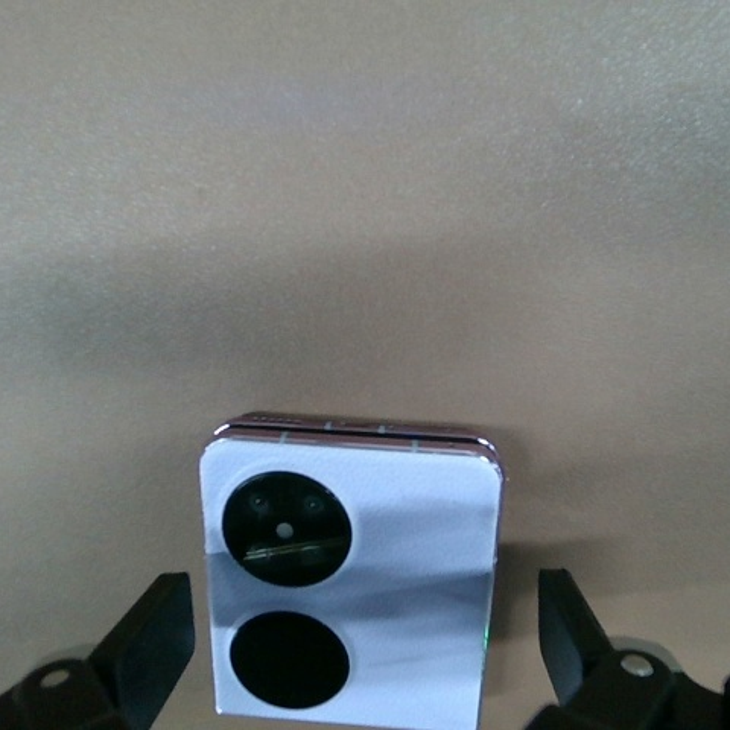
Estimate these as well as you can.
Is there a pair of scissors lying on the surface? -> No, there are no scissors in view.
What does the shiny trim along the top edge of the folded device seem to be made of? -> It seems to be made of polished metal.
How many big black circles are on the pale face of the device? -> There are two big black circles.
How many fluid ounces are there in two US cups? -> There are 16 US fluid ounces in two US cups.
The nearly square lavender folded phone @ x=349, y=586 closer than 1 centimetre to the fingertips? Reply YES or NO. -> NO
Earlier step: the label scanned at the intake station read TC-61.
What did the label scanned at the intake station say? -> The label read TC-61.
